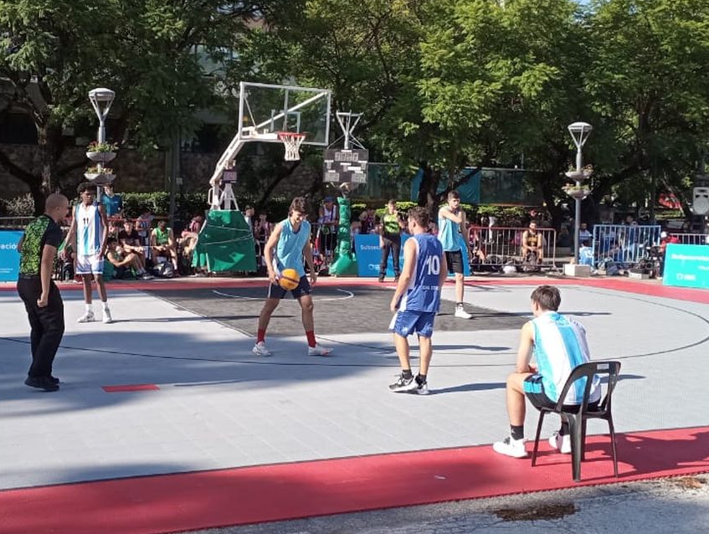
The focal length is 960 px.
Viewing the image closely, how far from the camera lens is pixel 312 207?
1253 inches

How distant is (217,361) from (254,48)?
17076mm

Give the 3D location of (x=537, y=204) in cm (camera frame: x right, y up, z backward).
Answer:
(790, 272, -4200)

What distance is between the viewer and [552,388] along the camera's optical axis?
22.9ft

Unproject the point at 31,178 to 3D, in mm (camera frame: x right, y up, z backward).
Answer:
(-9487, 2586, -27410)

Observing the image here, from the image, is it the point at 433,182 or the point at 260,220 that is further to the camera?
the point at 433,182

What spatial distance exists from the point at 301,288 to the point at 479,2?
21.5 metres

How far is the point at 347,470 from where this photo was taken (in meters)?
7.04

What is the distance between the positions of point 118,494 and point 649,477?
151 inches

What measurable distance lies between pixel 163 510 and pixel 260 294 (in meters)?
12.6

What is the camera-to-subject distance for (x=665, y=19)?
33.1 meters

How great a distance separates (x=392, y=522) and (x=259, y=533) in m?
0.86

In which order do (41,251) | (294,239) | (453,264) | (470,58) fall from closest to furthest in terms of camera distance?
(41,251) < (294,239) < (453,264) < (470,58)

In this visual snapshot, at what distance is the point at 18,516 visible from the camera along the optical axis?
5.76 metres

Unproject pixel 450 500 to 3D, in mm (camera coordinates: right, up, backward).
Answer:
(630, -1547, -6480)

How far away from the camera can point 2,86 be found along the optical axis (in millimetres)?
31022

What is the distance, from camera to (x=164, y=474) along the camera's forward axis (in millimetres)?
6711

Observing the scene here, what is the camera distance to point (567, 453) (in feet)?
25.3

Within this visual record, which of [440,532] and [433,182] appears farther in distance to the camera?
[433,182]

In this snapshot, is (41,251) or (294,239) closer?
(41,251)

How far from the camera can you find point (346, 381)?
10.2m

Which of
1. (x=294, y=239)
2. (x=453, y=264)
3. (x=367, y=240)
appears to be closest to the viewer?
(x=294, y=239)

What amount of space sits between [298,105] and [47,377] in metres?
16.0
